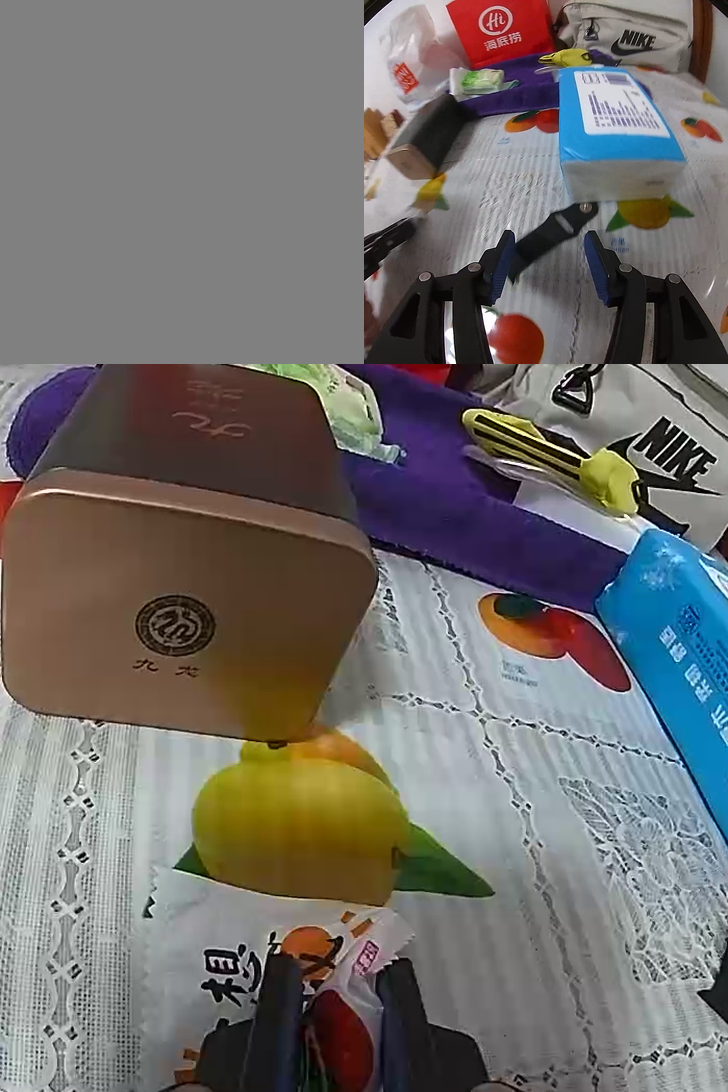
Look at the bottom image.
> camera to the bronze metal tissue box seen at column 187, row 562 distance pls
About 12.6 centimetres
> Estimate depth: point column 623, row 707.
About 26.3 centimetres
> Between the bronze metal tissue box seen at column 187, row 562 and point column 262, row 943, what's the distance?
About 8.1 centimetres
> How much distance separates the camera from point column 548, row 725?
About 22.8 centimetres
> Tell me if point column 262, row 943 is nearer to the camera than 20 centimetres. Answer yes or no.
Yes
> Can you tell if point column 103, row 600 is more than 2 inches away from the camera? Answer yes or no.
Yes
